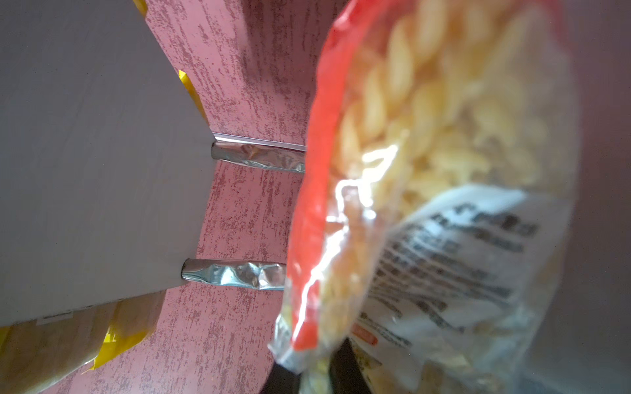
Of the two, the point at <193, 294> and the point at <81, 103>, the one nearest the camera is the point at <81, 103>.
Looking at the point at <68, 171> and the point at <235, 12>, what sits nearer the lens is the point at <68, 171>.
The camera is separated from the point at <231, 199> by 56.9cm.
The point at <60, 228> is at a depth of 13.4cm.
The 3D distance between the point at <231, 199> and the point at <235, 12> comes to 38.1cm.
